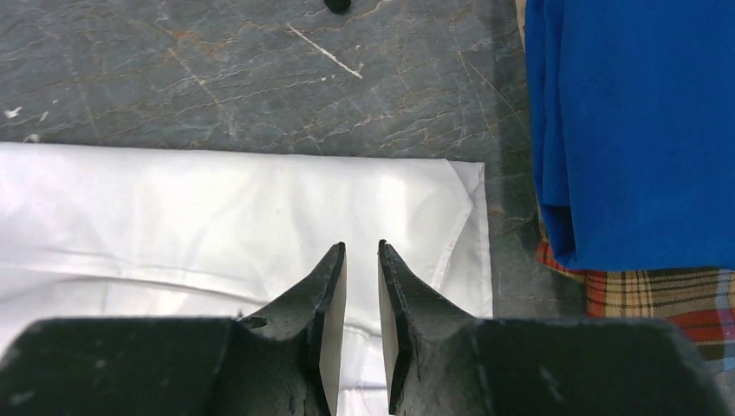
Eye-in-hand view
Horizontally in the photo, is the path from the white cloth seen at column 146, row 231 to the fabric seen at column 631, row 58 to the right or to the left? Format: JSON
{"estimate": "right"}
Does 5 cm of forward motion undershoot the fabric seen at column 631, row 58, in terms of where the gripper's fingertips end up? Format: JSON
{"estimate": true}
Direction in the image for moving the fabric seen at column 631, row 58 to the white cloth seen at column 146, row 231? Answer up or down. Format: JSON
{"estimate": "down"}
